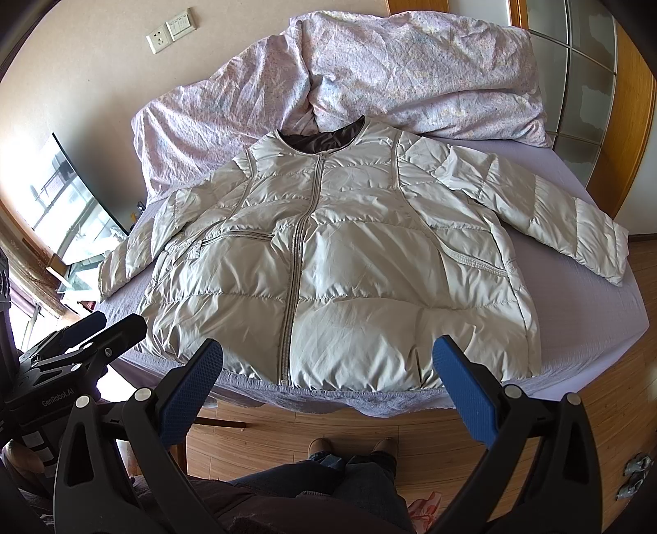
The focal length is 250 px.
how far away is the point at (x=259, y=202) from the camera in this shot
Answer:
About 44.4 cm.
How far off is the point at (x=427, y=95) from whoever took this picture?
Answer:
About 41.1 cm.
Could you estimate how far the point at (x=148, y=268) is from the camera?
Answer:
About 45.8 cm.
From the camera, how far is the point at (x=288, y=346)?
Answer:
About 26.5 cm.
